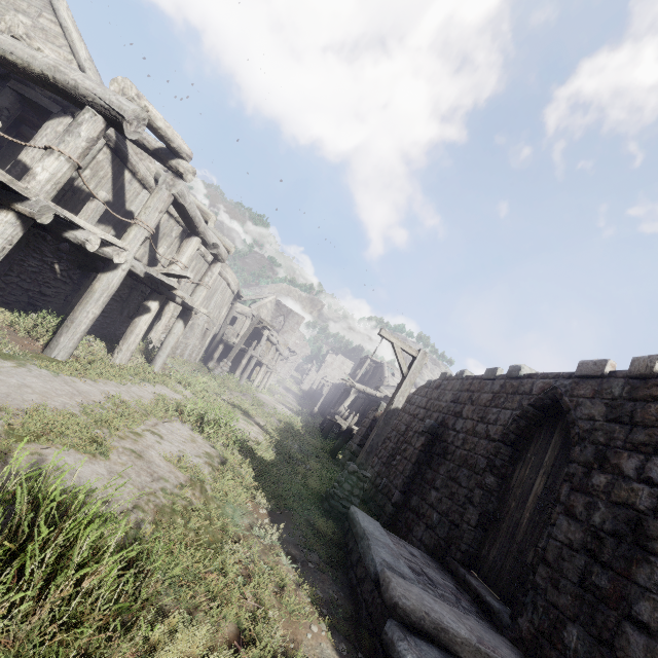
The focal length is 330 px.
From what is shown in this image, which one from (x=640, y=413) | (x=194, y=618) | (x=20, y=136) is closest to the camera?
(x=194, y=618)

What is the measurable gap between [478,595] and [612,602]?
7.82ft

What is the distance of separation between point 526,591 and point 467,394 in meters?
5.24

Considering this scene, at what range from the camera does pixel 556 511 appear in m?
5.38

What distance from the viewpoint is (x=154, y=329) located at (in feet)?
48.7

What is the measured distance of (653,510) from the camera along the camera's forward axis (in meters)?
4.29

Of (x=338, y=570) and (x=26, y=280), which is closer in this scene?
(x=338, y=570)

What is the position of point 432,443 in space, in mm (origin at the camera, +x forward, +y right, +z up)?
(9922, 3116, -3457)

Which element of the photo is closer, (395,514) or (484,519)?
(484,519)

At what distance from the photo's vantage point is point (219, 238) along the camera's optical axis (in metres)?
12.4

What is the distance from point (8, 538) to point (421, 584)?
524cm

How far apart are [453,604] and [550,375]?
4821 mm

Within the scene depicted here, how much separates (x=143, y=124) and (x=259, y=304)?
80.5ft

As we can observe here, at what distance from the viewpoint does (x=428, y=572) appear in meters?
5.93

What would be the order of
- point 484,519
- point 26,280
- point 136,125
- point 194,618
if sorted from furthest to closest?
point 26,280 > point 484,519 > point 136,125 > point 194,618

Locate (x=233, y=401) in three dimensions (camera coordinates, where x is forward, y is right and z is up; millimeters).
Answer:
(13625, -3938, -3002)

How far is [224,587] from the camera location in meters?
3.61

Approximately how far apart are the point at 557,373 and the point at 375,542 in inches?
201

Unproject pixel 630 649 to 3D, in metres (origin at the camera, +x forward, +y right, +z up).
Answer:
(3.74, 3.43, -3.64)

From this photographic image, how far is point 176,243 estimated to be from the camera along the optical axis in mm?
13016

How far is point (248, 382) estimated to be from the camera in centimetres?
3406

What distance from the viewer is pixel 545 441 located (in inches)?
267

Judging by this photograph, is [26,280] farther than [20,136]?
No
